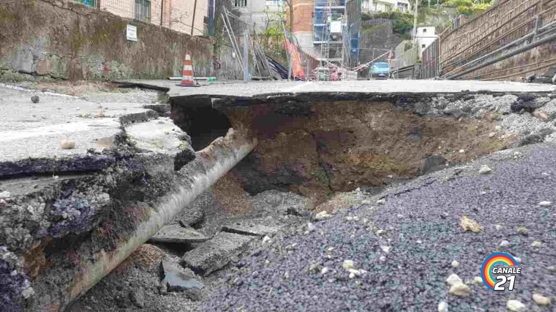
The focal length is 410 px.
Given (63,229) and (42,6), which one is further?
(42,6)

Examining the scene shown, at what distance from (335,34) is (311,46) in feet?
6.74

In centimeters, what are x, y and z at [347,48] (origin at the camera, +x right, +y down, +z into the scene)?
(488, -754, 2877)

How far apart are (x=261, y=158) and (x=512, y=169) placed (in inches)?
125

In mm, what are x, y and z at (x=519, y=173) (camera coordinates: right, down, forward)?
(1542, 112, 2621)

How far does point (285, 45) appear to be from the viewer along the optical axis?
1673 centimetres

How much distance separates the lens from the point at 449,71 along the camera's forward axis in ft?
53.8

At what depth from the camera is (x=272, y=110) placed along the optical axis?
5.09 metres

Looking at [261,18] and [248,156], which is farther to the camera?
[261,18]

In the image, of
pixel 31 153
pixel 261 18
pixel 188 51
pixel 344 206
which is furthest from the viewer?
pixel 261 18

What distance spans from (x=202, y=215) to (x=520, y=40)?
8491 millimetres

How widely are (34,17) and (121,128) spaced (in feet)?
12.0

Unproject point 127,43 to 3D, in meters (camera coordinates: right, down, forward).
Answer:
(-2.52, -1.90, 6.90)

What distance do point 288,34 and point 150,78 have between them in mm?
9873

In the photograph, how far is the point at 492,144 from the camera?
3.88 metres

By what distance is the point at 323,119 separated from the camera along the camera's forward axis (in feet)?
16.8

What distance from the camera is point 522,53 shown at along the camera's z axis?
9156 mm

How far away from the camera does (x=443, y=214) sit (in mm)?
2131

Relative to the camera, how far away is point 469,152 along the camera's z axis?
4.13 meters

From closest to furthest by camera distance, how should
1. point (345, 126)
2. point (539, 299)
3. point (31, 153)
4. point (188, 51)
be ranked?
point (539, 299) → point (31, 153) → point (345, 126) → point (188, 51)

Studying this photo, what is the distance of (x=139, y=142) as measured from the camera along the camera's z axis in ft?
8.04

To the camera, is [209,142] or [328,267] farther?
[209,142]

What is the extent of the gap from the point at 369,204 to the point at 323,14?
3036 centimetres
